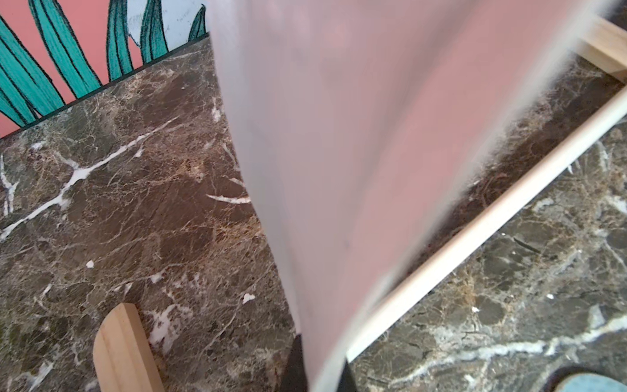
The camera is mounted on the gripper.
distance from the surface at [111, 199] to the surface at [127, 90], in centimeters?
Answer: Around 11.4 centimeters, point to point.
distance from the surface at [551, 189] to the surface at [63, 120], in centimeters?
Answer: Around 43.7 centimeters, point to point.
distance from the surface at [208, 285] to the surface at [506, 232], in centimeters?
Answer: Around 21.3 centimeters, point to point.
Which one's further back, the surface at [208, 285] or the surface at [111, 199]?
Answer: The surface at [111, 199], it's more distant.
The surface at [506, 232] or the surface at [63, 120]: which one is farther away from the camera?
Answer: The surface at [63, 120] sits farther back.
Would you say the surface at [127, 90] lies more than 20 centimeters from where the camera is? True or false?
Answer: True.
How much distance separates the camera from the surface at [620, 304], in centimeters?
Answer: It's about 18.2 centimeters away.
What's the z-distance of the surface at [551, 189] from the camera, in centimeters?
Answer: The surface at [551, 189] sits about 21.0 centimeters away.
